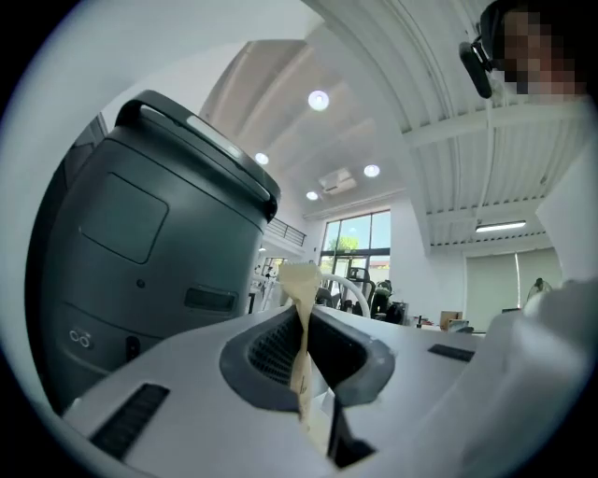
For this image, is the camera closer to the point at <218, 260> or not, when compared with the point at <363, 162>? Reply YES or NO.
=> YES
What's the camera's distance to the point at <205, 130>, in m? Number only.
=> 0.19
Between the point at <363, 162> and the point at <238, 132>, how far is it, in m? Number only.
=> 4.64
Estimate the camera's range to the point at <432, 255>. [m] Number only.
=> 3.26
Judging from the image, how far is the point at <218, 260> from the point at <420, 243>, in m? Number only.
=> 5.12
